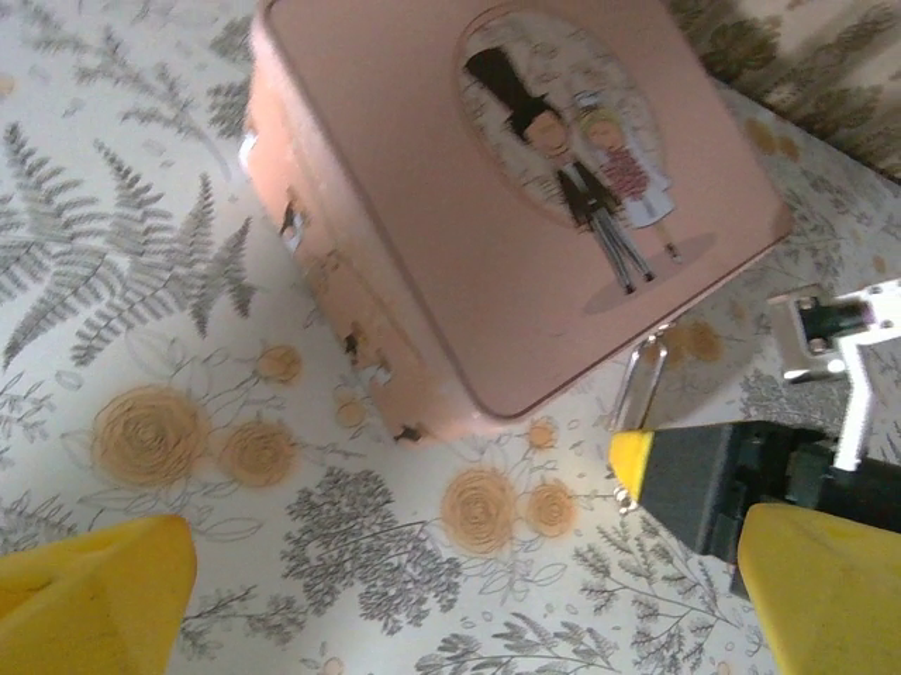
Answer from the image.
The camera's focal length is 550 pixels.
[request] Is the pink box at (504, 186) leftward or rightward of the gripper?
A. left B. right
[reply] B
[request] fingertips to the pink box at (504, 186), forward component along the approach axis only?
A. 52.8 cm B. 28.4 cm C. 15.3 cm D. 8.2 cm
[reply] C
